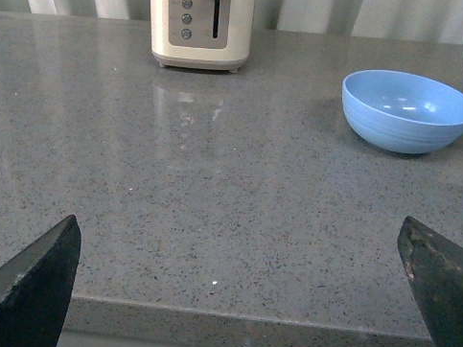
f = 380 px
[INFO] depth to the blue bowl located at column 384, row 115: 361 mm
